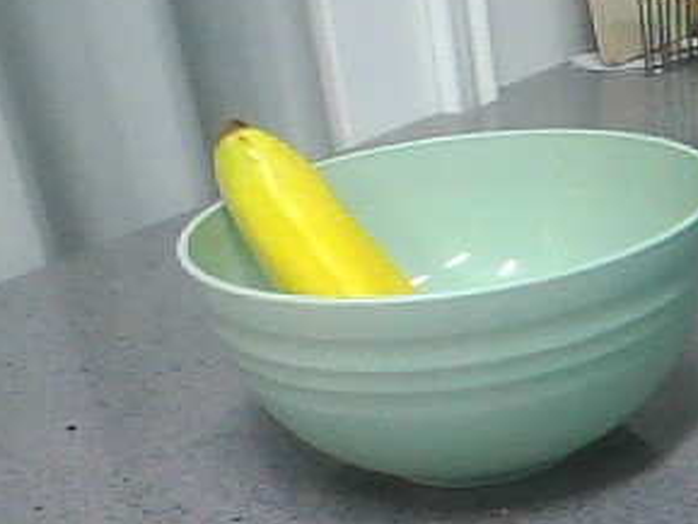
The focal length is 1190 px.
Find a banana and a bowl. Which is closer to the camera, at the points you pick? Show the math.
Banana: at (310, 245), depth: about 42.4 cm
Bowl: at (551, 249), depth: about 51.5 cm
Compare the depths: 42.4 < 51.5
Closer to the camera: banana
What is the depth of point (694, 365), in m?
0.519
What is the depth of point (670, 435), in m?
0.464
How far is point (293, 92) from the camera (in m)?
0.901
